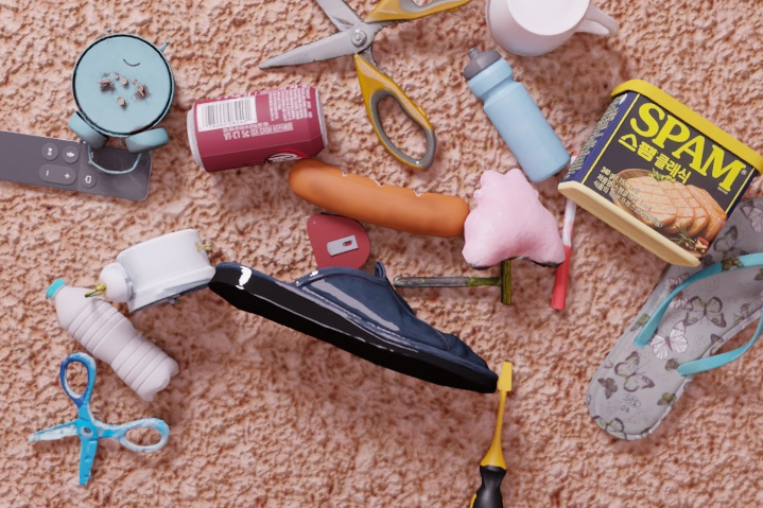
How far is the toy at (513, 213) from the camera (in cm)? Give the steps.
Edges: (462, 253), (565, 253)
Physical size across the line of sight ≈ 8.9 cm
Size in the image = 565 - 462 = 103 px
Focal length ≈ 970 px
Depth = focal length · physical size / size in the image = 970 · 8.9 / 103 = 83.8 cm
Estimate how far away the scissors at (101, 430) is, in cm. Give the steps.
Edges: (62, 361), (161, 449)
Physical size across the line of sight ≈ 12.1 cm
Size in the image = √((161 - 62)² + (449 - 361)²) = 132 px
Depth = focal length · physical size / size in the image = 970 · 12.1 / 132 = 88.9 cm
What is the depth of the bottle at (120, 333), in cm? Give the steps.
Edges: (51, 283), (166, 386)
Physical size across the line of sight ≈ 13.9 cm
Size in the image = √((166 - 51)² + (386 - 283)²) = 154 px
Depth = focal length · physical size / size in the image = 970 · 13.9 / 154 = 87.6 cm
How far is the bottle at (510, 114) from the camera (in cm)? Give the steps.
Edges: (470, 49), (553, 175)
Physical size across the line of sight ≈ 13.2 cm
Size in the image = √((553 - 470)² + (175 - 49)²) = 151 px
Depth = focal length · physical size / size in the image = 970 · 13.2 / 151 = 84.8 cm
